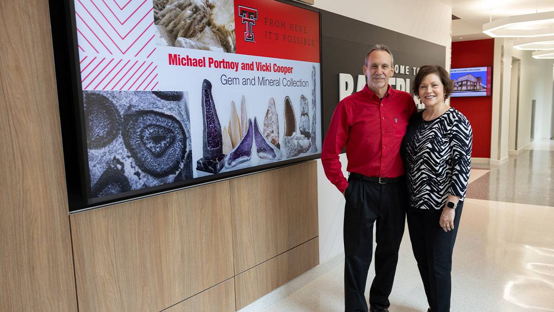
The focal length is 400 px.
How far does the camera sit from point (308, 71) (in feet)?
10.5

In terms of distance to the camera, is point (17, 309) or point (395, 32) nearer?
point (17, 309)

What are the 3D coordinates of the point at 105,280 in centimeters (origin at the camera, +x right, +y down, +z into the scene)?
(-84, 61, 198)

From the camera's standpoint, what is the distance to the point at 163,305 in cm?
226

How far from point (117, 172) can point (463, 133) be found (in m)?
1.90

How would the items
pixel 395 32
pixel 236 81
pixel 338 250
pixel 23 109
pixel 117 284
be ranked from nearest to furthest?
pixel 23 109
pixel 117 284
pixel 236 81
pixel 338 250
pixel 395 32

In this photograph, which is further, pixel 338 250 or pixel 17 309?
pixel 338 250

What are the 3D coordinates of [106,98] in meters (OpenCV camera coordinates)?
(-0.81, -0.27, 1.90)

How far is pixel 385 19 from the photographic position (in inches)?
175

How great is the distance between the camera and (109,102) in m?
1.91

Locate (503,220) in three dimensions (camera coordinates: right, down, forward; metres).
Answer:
(2.92, 0.83, 5.17)

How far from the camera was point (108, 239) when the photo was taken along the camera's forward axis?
6.50ft

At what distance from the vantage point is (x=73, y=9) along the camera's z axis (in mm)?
1734

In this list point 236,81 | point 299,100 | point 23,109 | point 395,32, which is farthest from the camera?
point 395,32

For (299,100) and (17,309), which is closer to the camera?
(17,309)

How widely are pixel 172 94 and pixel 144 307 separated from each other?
3.81 ft

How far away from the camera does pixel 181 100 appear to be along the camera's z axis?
2230 millimetres

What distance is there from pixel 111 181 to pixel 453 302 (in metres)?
2.62

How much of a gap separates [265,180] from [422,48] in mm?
3530

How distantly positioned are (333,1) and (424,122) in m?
1.62

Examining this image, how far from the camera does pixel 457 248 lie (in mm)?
4215

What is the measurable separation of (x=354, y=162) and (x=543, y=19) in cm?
410

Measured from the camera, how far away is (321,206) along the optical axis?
357cm
